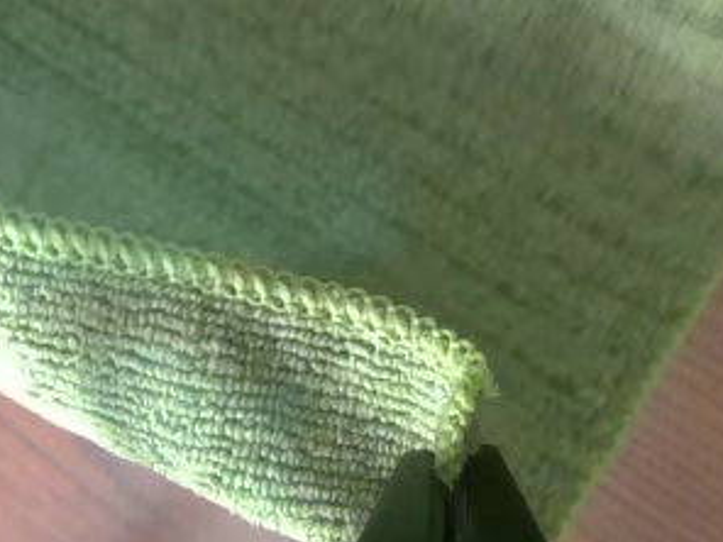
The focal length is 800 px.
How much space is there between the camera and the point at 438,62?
154 mm

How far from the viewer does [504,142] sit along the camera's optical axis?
154 mm

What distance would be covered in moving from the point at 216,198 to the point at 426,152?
4.5cm

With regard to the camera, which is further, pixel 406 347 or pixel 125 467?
pixel 125 467

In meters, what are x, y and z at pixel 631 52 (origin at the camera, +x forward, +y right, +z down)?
(0.140, 0.050, -0.040)

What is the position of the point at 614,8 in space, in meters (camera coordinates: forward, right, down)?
(0.138, 0.046, -0.048)

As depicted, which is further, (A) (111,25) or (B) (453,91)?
(A) (111,25)

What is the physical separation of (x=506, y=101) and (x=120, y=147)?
8.5 cm

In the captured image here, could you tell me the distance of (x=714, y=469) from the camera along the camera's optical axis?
0.575ft

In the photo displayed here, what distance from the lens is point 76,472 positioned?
0.282 m

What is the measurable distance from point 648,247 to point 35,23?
144 millimetres

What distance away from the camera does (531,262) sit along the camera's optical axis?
0.156 metres

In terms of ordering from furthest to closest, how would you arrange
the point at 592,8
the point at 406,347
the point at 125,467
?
the point at 125,467 > the point at 592,8 > the point at 406,347

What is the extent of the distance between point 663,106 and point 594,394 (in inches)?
2.24

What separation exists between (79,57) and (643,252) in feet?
0.428

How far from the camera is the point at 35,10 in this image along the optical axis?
7.24 inches

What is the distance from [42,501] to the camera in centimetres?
29.9

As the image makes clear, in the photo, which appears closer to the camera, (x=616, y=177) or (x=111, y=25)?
(x=616, y=177)

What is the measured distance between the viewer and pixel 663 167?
0.477ft

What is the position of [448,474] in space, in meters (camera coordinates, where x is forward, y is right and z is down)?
(0.087, 0.010, 0.022)

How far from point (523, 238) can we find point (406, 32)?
4.7cm

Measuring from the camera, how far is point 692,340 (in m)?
0.164

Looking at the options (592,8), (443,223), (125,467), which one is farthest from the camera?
(125,467)
